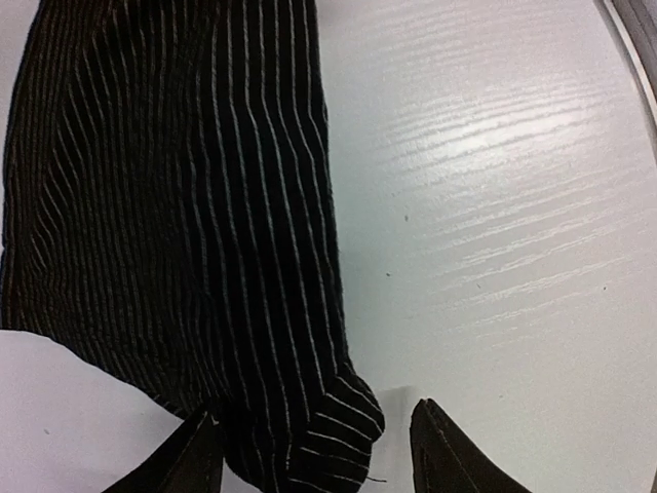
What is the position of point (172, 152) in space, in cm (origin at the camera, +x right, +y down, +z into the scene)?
(-4.9, -2.9, 10.8)

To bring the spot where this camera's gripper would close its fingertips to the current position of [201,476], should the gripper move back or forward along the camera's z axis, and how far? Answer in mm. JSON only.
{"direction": "back", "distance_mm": 20}

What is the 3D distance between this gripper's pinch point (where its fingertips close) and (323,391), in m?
0.009

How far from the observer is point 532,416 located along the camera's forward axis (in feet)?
0.331

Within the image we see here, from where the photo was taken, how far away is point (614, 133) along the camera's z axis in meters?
0.090

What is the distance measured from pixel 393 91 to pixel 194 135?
0.215 feet

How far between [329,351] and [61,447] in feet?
0.631

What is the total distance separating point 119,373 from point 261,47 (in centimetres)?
14.0

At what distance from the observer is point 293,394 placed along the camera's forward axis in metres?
0.097

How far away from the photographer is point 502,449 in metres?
0.103

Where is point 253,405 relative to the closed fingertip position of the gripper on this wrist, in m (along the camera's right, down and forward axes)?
(-0.020, -0.003, 0.004)

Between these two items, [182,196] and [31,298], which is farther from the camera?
[31,298]

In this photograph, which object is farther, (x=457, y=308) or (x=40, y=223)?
(x=40, y=223)

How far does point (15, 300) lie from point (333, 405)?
0.547 feet

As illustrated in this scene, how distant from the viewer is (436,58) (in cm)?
10.1

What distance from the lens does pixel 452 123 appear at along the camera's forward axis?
0.334ft

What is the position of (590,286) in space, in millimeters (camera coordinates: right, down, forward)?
(95, 16, 96)

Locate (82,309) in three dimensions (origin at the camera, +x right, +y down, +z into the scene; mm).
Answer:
(-100, 29, 123)

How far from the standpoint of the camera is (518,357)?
0.333ft

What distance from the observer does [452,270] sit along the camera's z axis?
10.4 centimetres

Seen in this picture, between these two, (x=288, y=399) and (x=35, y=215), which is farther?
(x=35, y=215)

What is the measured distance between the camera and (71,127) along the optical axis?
0.389 ft

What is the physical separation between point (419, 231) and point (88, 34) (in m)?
0.161

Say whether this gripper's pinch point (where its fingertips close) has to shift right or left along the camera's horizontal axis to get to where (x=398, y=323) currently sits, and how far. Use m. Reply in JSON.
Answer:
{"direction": "right", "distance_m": 0.026}

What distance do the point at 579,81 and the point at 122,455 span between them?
0.259 meters
